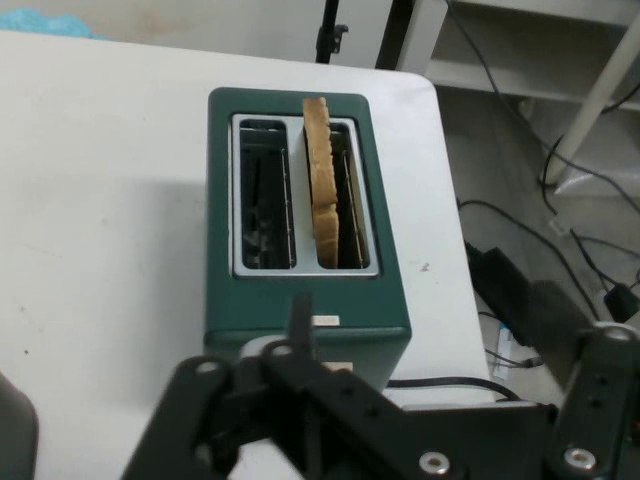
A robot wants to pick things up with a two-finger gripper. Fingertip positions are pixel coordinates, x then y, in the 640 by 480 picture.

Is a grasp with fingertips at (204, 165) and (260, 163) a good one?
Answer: No

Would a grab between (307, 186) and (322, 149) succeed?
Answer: No

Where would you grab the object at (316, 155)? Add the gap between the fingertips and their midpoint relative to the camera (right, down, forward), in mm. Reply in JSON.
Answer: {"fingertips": [[288, 168], [341, 166]], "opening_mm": 36, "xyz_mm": [-4, -48, 406]}

